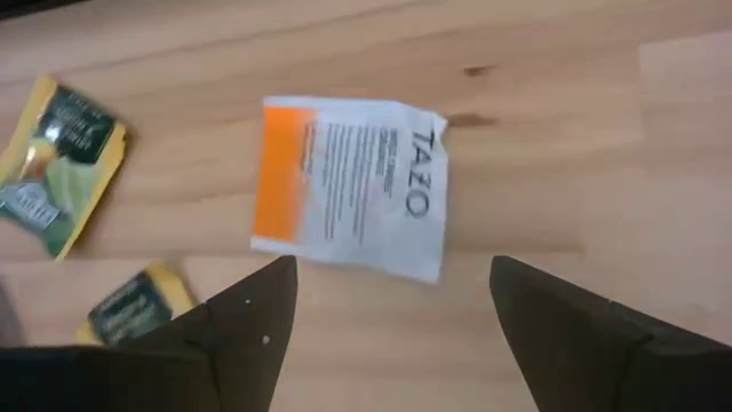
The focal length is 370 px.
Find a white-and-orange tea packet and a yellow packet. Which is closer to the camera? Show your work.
White-and-orange tea packet: pixel (351, 192), depth ≈ 15.2 cm
Yellow packet: pixel (64, 152), depth ≈ 18.3 cm
Depths: 15.2 < 18.3
Closer: white-and-orange tea packet
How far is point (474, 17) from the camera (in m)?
0.141
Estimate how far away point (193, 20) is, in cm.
17.0
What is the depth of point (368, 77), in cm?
15.1
